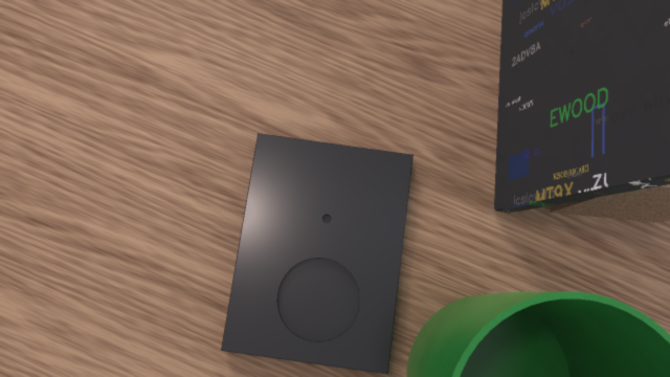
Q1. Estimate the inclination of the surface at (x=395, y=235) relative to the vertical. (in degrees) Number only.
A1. 90

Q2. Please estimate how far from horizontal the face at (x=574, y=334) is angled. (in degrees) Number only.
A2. 88

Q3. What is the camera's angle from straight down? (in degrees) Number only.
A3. 10

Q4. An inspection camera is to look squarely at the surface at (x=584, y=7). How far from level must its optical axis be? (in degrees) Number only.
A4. 15

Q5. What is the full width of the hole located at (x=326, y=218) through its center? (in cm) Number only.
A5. 0.4

